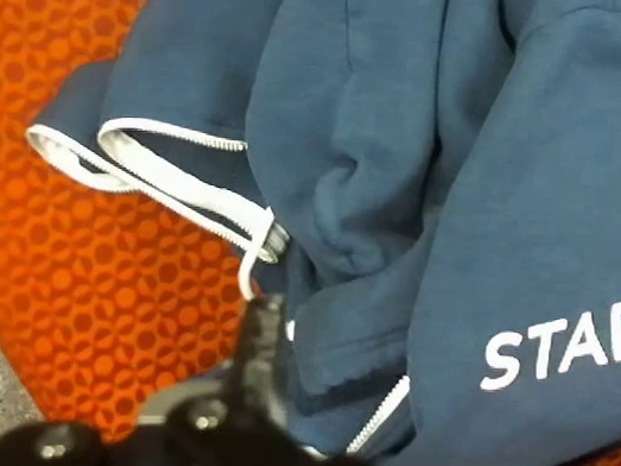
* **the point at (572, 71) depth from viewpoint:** 36.8 centimeters
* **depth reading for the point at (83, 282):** 54.7 centimeters
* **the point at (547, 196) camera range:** 36.6 centimeters
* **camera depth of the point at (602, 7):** 36.9 centimeters
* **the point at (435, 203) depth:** 39.0 centimeters
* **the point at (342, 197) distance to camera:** 37.8 centimeters
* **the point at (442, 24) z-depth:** 40.4 centimeters
